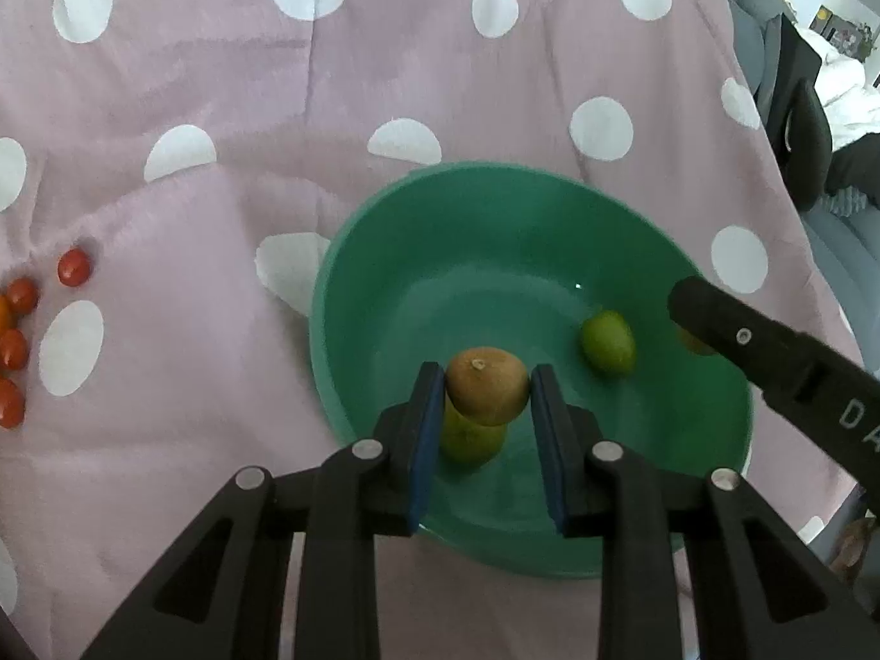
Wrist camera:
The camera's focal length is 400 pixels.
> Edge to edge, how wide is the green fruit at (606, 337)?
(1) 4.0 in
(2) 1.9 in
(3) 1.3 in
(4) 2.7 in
3
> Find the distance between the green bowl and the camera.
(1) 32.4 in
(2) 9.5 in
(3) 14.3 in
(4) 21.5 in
2
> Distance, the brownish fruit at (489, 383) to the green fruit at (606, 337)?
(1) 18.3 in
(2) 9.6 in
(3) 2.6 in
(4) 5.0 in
4
